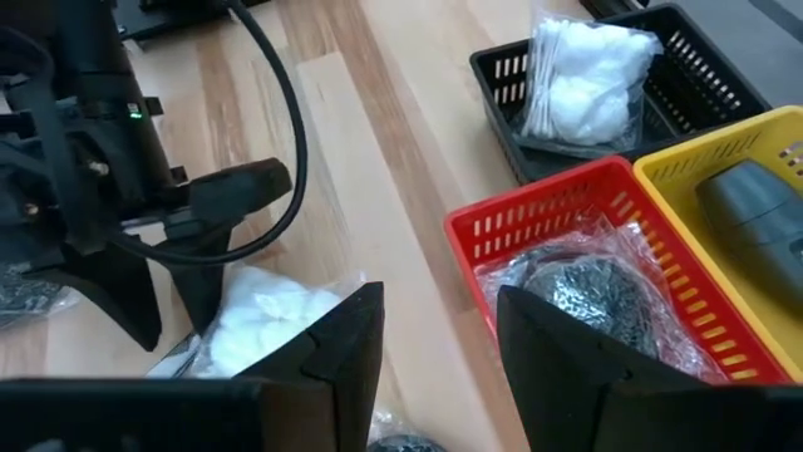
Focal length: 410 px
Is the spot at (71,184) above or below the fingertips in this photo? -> above
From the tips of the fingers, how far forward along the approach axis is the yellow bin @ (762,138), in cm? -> 15.6
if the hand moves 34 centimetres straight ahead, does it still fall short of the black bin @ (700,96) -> no
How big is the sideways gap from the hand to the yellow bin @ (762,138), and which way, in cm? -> 21.0 right
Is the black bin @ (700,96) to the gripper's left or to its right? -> right
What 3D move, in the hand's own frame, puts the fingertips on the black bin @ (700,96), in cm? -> 19.7 right; 4.3 up; 20.1 forward
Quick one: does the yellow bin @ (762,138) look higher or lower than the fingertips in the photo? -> higher
